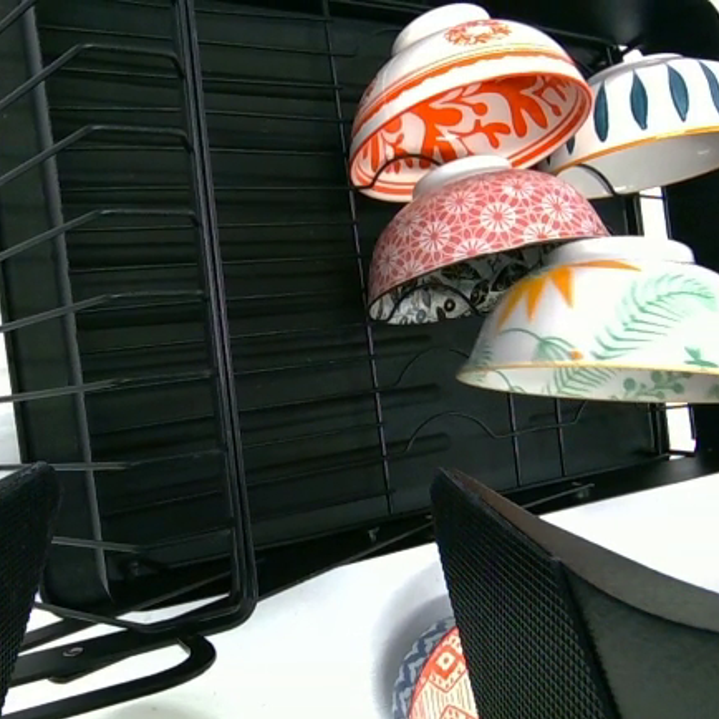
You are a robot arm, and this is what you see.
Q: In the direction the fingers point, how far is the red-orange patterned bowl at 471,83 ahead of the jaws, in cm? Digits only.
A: 18.9
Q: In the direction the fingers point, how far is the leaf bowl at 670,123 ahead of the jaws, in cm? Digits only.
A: 22.5
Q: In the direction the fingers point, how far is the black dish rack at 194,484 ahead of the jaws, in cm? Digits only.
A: 9.7
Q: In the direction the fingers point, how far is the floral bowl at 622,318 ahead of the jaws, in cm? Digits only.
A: 8.2
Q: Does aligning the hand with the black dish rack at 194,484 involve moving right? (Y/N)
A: N.
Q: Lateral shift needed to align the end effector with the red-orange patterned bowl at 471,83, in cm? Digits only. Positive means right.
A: +8.7
